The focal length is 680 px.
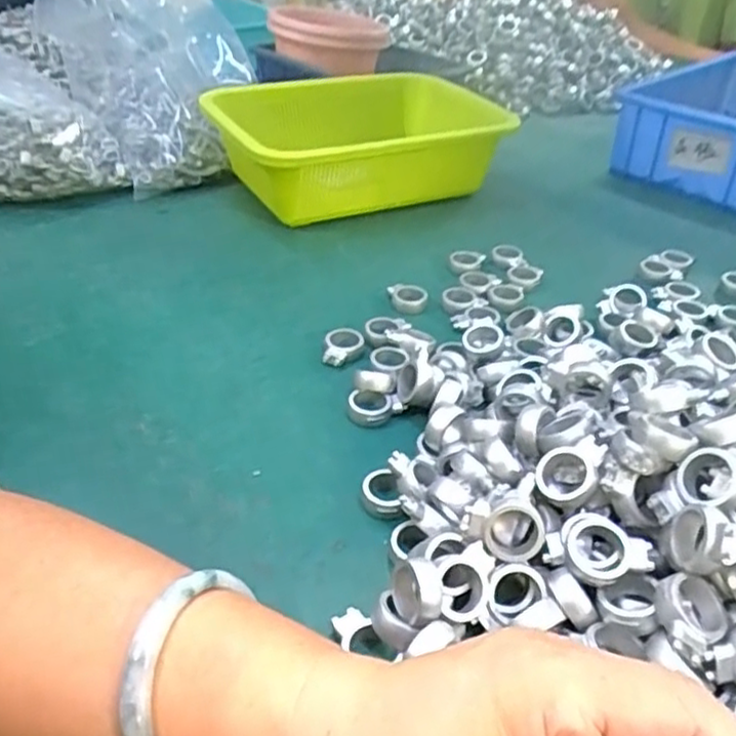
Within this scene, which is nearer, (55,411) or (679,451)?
(679,451)

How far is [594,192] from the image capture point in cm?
68.8

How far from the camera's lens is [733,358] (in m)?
0.389

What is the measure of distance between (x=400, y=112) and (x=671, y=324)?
1.384ft

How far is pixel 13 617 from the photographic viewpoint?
8.76 inches

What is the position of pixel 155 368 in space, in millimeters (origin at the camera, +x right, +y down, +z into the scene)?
(-133, 0, 427)

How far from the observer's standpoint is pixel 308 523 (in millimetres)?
332

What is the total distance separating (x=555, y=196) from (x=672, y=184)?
0.447ft

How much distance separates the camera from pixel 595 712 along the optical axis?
6.55 inches

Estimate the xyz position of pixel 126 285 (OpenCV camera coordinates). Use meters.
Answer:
(-0.178, -0.061, 0.502)

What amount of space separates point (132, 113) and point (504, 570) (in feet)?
2.041

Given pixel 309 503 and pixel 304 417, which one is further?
pixel 304 417

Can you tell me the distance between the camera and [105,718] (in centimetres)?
21.0

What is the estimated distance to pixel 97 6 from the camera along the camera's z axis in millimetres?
644

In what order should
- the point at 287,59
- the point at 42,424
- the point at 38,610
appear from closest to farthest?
1. the point at 38,610
2. the point at 42,424
3. the point at 287,59

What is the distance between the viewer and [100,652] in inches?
8.50

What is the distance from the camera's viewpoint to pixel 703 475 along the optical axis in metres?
0.288

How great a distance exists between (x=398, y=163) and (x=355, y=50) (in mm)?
320

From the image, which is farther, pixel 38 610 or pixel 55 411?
pixel 55 411

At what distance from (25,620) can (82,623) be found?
0.019 meters

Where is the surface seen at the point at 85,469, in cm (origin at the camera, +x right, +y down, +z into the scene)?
(-14.7, 5.3, 35.4)

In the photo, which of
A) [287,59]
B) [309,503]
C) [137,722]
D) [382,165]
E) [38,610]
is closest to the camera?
[137,722]

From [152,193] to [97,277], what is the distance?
0.524 ft
